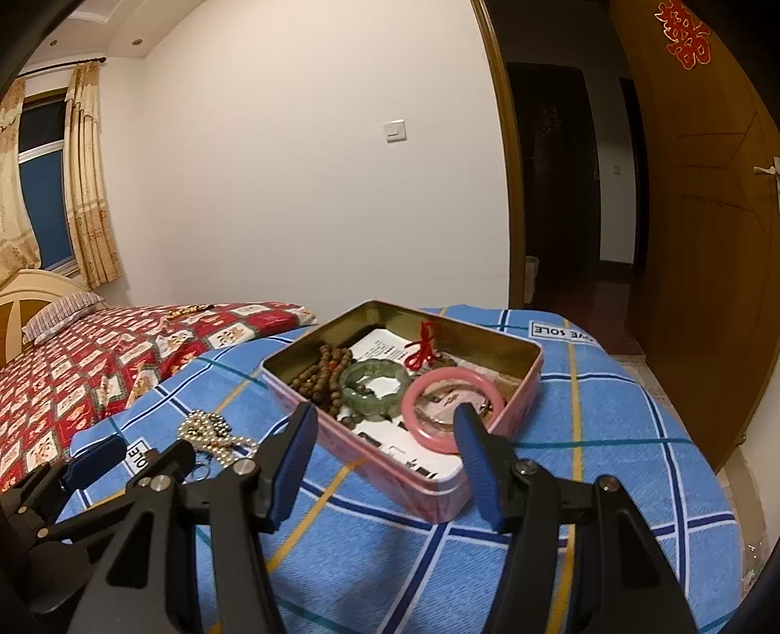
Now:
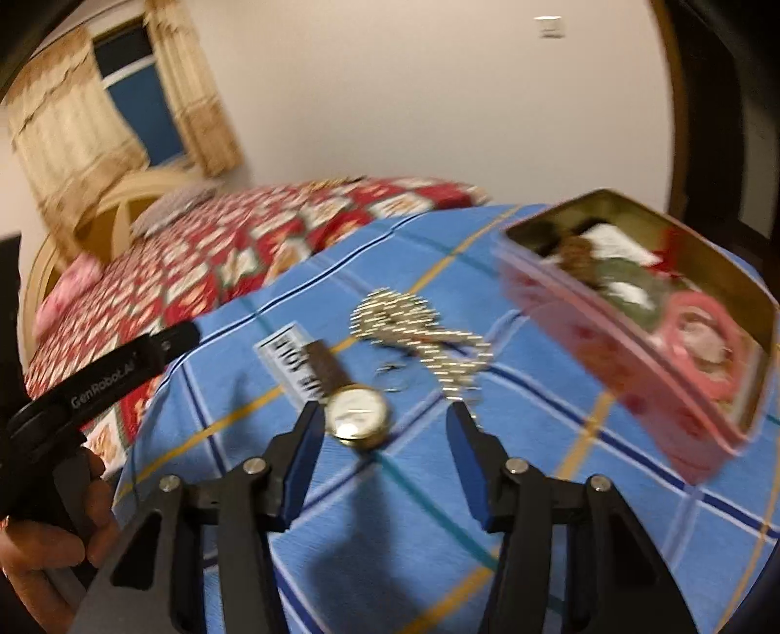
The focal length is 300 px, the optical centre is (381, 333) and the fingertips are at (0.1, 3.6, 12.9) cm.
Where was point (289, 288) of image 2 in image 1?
[140, 411]
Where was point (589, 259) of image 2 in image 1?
[340, 368]
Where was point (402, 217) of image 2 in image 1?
[225, 348]
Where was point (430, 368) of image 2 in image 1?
[222, 464]
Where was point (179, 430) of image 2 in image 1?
[73, 510]
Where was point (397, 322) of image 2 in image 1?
[202, 434]
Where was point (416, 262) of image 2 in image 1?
[224, 387]
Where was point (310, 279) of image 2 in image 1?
[154, 404]
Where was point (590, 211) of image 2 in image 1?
[364, 320]
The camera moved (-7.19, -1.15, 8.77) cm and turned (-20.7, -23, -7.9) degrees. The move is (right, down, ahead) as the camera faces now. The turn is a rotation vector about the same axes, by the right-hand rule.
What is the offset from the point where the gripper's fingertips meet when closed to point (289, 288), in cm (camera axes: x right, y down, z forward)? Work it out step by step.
In image 1: (140, 411)
Lens distortion: too large to triangulate
Estimated depth: about 25.8 cm
Right of the camera: about -8.2 cm
Down from the camera: about -4.1 cm
Offset = (right, down, depth) - fingertips = (-8.2, -4.1, 25.8) - (0.1, 3.6, 12.9) = (-8.3, -7.7, 12.9) cm
Between the fingers? no
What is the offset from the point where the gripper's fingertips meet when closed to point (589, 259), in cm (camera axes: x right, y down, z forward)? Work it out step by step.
In image 1: (340, 368)
Lens distortion: too large to triangulate
Estimated depth: about 16.4 cm
Right of the camera: about 14.2 cm
Down from the camera: about -5.1 cm
Offset = (right, down, depth) - fingertips = (14.2, -5.1, 16.4) - (0.1, 3.6, 12.9) = (14.1, -8.7, 3.5) cm
Between the fingers? no
